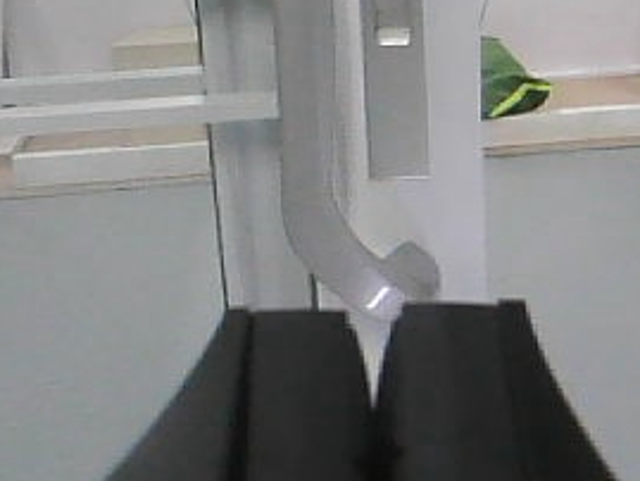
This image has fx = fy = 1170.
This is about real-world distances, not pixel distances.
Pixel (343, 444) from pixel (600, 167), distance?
About 264.5 cm.
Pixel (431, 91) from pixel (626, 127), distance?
About 240.8 cm.
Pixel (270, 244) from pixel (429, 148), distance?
About 8.1 cm.
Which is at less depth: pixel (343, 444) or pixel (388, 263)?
Pixel (343, 444).
